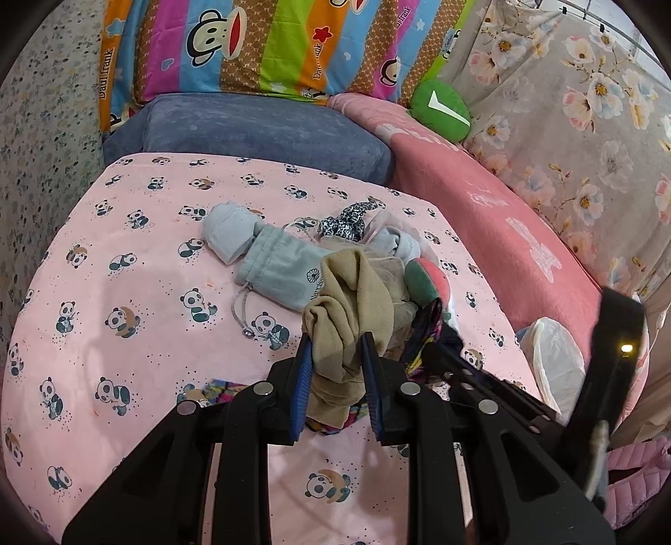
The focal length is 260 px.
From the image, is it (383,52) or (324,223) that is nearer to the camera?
(324,223)

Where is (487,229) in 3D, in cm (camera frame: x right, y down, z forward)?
(37.2, -10.4, 55.2)

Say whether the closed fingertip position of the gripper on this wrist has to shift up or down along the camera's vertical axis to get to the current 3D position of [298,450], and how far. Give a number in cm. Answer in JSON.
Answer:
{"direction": "down", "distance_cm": 10.0}

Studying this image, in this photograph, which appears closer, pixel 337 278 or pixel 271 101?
pixel 337 278

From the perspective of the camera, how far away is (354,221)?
0.33 metres

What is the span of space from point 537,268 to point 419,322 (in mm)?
497

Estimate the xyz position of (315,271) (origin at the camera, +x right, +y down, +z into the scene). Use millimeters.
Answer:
(-20, -1, 250)

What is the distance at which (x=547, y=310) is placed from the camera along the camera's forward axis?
1.458 feet

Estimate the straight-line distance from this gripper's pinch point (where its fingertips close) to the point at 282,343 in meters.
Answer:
0.10

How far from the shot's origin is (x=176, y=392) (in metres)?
0.15

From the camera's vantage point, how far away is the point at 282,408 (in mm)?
72

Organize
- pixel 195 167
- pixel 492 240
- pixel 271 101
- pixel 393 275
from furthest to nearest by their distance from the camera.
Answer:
pixel 271 101
pixel 492 240
pixel 195 167
pixel 393 275

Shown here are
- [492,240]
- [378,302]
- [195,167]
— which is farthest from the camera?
[492,240]

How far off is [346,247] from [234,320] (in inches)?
6.07

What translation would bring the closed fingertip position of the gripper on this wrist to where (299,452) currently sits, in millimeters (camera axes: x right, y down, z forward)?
(-28, 101, 28)

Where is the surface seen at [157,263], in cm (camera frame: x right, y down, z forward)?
(-18.0, -0.9, 21.6)

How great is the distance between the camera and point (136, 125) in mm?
494

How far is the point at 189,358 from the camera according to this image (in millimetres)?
175

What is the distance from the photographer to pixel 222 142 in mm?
452

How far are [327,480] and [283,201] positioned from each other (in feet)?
1.09

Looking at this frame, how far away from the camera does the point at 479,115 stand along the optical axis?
3.313ft

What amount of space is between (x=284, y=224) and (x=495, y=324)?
1.127 feet

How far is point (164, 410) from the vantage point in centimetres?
14.0

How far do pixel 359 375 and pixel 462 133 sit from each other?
140.7cm

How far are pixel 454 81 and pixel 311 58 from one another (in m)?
0.83

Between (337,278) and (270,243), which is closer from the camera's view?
(337,278)

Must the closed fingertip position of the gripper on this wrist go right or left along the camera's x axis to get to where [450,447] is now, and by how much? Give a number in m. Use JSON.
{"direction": "right", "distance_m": 0.030}
